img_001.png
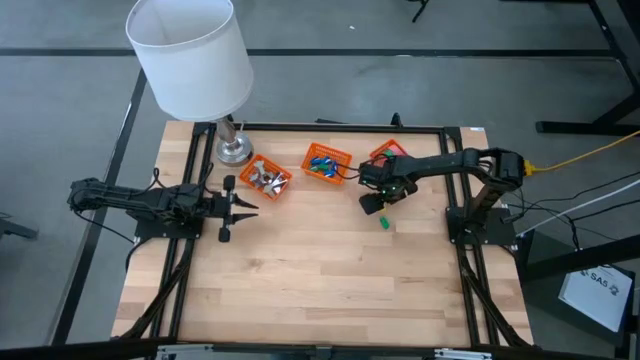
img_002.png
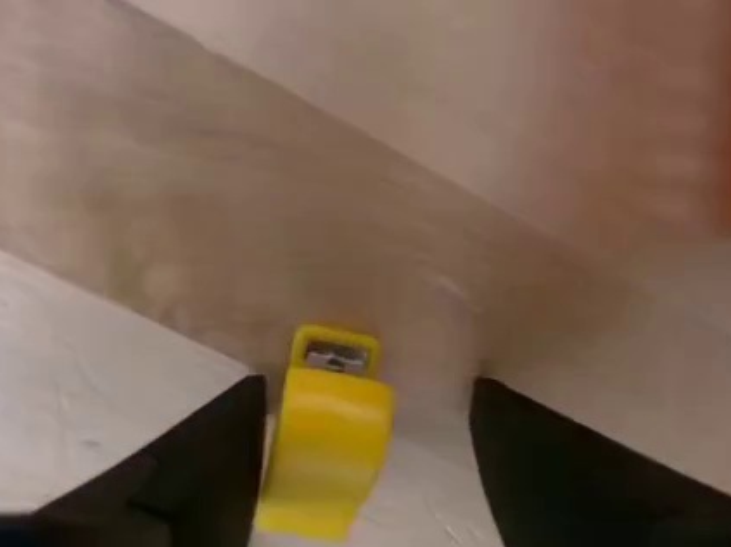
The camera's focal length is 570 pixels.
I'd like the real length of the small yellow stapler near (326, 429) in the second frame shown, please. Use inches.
1.4
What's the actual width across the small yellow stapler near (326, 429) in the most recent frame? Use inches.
0.7
